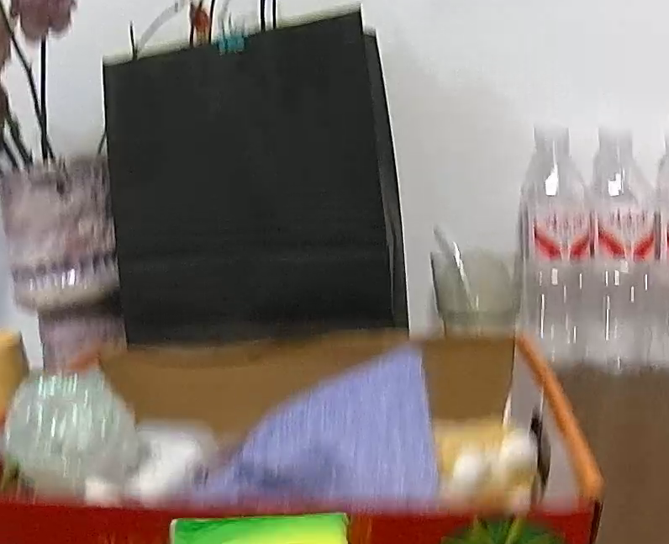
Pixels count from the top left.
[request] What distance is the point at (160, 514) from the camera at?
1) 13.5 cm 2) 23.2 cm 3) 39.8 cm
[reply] 2)
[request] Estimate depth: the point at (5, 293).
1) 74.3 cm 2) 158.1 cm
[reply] 1)
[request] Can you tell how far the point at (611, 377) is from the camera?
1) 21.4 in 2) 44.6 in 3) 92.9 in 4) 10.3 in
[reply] 1)
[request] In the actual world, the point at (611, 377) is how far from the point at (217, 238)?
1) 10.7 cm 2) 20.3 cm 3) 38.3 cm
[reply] 3)
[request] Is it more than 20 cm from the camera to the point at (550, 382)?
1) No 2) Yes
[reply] 2)
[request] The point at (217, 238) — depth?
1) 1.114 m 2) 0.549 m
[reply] 2)
